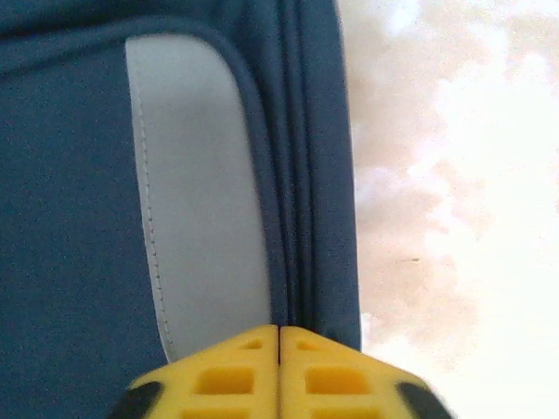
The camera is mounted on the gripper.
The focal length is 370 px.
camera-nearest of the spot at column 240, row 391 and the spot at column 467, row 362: The spot at column 240, row 391.
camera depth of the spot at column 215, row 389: 73 mm.
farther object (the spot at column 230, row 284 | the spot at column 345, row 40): The spot at column 345, row 40.
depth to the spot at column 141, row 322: 144 mm.
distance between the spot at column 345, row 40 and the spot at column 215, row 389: 149 mm.
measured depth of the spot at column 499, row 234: 149 mm.
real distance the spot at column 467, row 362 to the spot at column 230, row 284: 101 mm.
